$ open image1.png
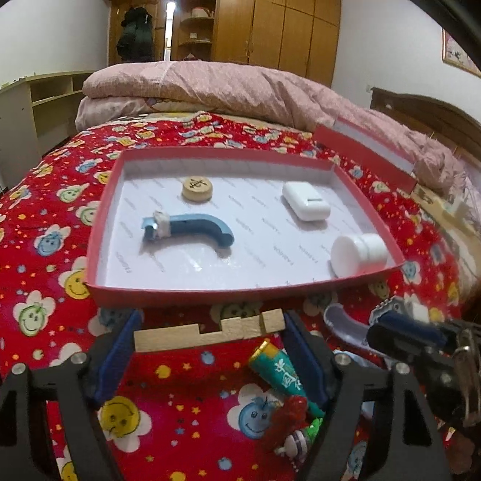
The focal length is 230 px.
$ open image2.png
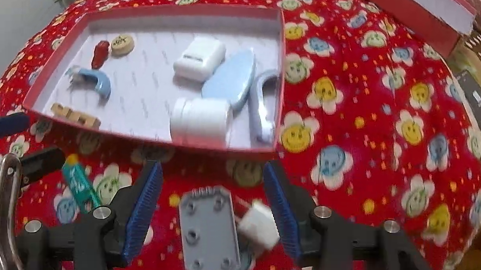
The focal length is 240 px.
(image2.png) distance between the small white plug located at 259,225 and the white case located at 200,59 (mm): 160
